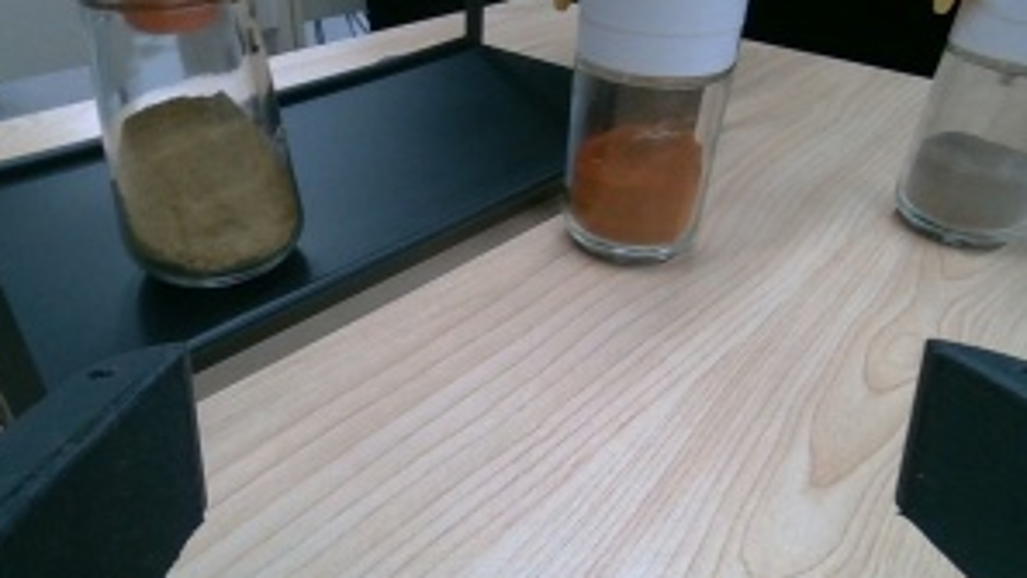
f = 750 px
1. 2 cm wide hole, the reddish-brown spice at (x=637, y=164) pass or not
no
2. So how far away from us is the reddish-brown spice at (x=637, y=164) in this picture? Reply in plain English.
Relative to the camera, the reddish-brown spice at (x=637, y=164) sits at a depth of 0.295 m.
